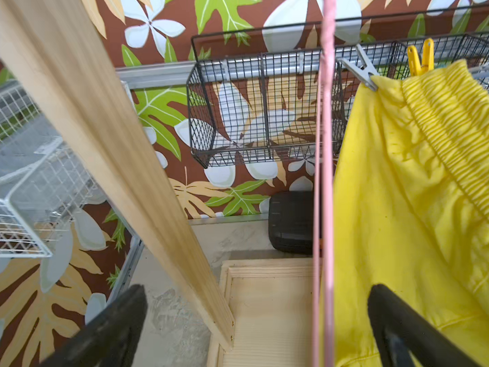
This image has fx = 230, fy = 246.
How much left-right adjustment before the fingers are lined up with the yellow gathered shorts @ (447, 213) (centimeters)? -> 14.7 cm right.
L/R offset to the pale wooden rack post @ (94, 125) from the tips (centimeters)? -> 8.9 cm left.
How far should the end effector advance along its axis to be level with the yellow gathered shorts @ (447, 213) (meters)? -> 0.083 m.
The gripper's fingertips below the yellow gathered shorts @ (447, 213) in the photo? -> Yes.
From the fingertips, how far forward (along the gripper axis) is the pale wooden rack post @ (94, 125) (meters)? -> 0.058 m.
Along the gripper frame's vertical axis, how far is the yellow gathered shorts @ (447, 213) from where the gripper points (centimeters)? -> 2.3 cm down.
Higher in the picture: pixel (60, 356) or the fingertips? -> The fingertips.
